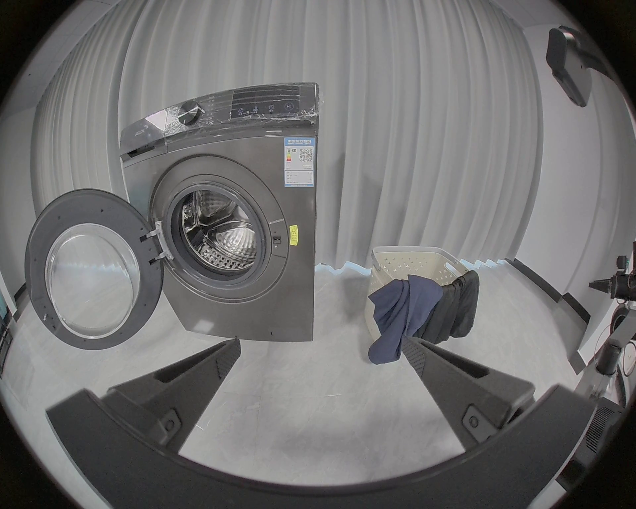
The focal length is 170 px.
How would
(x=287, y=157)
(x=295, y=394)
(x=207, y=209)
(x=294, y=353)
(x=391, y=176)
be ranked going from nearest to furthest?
(x=287, y=157), (x=295, y=394), (x=294, y=353), (x=207, y=209), (x=391, y=176)

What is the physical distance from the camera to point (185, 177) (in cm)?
35.4

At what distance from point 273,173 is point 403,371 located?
0.790m

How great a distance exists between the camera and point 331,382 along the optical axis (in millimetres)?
527

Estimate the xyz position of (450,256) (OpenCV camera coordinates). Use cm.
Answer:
(58.6, 1.3, 64.7)

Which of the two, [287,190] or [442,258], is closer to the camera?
[287,190]

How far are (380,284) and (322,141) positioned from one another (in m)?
0.781

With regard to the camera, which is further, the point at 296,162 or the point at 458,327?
the point at 458,327

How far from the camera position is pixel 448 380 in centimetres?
5.4

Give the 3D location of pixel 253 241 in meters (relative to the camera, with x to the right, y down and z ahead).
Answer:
(-0.293, -0.056, 0.764)

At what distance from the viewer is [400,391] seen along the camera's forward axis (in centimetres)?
47.7

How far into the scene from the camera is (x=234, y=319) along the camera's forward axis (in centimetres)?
58.9

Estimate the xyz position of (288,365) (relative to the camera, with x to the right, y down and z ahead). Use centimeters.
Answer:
(-11.1, 42.4, 58.1)

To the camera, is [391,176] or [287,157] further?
[391,176]

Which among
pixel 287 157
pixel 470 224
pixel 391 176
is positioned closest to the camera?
pixel 287 157

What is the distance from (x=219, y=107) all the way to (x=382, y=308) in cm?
69.2

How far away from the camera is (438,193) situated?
93.5cm

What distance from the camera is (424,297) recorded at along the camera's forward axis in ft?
1.529

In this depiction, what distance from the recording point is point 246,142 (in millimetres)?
324

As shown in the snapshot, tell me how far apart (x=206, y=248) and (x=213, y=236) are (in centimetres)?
6.5

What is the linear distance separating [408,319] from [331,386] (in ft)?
1.157

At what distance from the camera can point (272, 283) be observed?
514mm

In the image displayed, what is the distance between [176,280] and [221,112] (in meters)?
0.537
